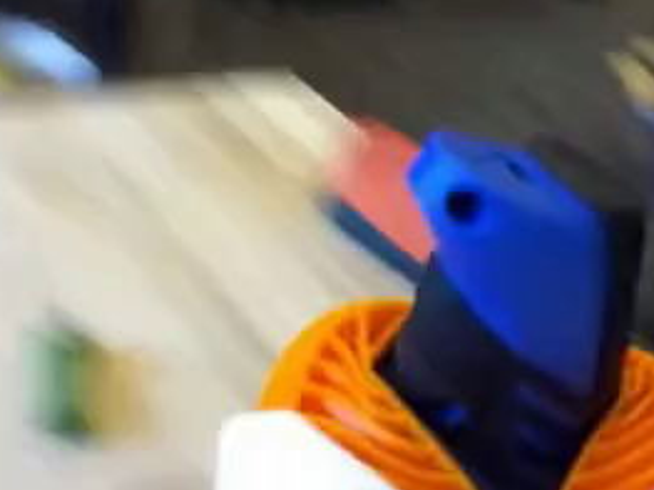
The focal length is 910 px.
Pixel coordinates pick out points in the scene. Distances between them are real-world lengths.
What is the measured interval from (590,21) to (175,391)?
452.0cm

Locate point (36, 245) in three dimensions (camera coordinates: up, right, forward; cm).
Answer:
(-0.1, -22.2, 77.3)

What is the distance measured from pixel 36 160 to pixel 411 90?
2757mm

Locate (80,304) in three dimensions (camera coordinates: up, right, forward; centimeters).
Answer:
(-4.5, -17.5, 71.3)

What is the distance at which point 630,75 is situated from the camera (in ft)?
10.523

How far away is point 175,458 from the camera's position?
590 mm

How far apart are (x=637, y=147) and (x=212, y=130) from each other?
2.675 metres

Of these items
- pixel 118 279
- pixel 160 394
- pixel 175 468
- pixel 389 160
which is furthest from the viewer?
pixel 389 160

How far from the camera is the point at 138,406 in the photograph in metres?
0.626

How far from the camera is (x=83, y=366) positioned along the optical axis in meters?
0.637

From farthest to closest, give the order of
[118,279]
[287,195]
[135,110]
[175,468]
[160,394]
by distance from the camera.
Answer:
[135,110], [287,195], [118,279], [160,394], [175,468]

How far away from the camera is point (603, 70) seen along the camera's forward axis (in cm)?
410.0

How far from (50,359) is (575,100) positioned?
3380 millimetres

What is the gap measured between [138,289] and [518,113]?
295.3 centimetres

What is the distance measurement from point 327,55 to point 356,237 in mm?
2936

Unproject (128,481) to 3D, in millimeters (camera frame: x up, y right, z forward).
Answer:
(-141, -116, 570)

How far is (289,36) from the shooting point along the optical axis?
12.459ft

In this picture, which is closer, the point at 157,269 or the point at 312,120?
the point at 157,269

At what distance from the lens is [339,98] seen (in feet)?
10.979

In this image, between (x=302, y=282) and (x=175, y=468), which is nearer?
(x=175, y=468)

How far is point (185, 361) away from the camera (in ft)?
2.204

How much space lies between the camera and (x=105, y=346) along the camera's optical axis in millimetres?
675

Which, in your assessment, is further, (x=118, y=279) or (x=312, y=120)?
(x=312, y=120)
